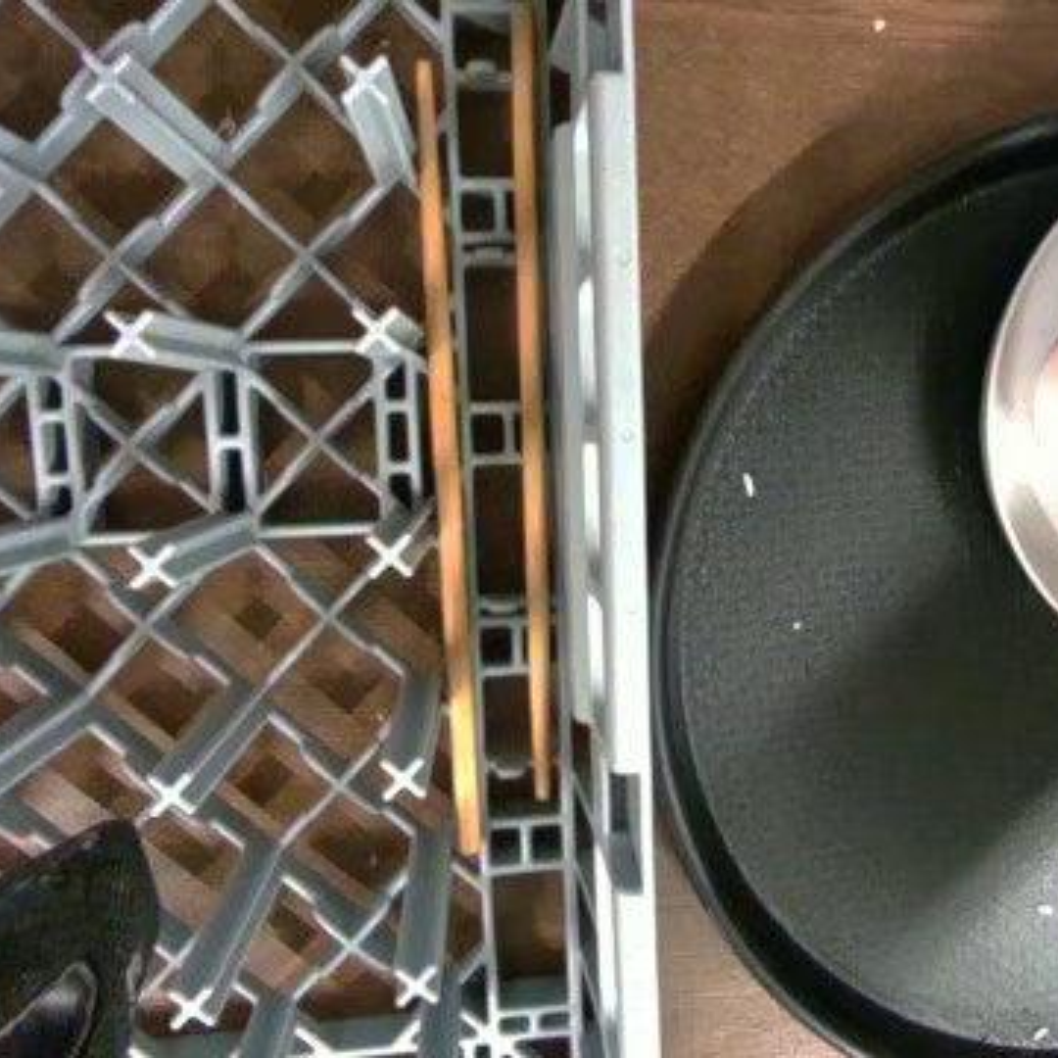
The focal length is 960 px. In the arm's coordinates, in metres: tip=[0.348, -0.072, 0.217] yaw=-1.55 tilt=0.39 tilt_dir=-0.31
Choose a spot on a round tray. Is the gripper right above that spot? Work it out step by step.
Round tray: at (909, 739)
Where the gripper would land: (537, 578)
Offset right in the picture ≈ 0.134 m
Offset up in the picture ≈ -0.062 m
Picture right, in the arm's axes = (cos(yaw), sin(yaw)) = (cos(-1.55), sin(-1.55)) = (0.021, -1.000)
Picture up, in the arm's axes = (-sin(yaw), cos(yaw)) = (1.000, 0.021)
Move = offset right × picture right + offset up × picture up = 0.134 × (0.021, -1.000) + (-0.062) × (1.000, 0.021) = (-0.059, -0.135) m
Goal = tip + move = (0.348, -0.072) + (-0.059, -0.135) = (0.289, -0.207) m
Distance to move = √((-0.059)² + (-0.135)²) = 0.147 m
Lined up (within 0.02 m)? 0.147 ≥ 0.02, so no
